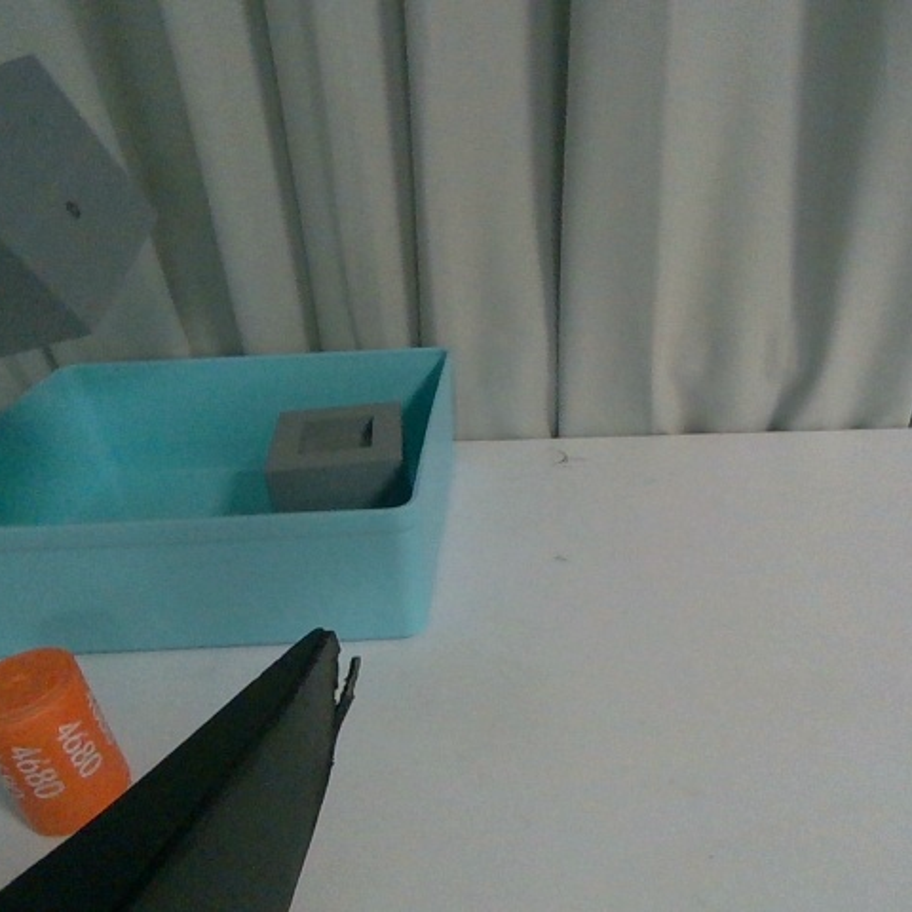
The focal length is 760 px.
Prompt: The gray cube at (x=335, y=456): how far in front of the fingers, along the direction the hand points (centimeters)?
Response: 36.0 centimetres

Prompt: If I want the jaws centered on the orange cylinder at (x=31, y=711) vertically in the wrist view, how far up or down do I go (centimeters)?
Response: down: 18.7 centimetres

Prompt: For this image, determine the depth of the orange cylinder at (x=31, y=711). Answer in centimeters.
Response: 32.7 centimetres

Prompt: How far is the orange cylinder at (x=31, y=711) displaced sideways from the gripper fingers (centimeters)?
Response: left: 23.7 centimetres

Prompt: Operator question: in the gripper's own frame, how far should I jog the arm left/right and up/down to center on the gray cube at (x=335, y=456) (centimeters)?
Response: left: 15.4 centimetres, down: 17.7 centimetres

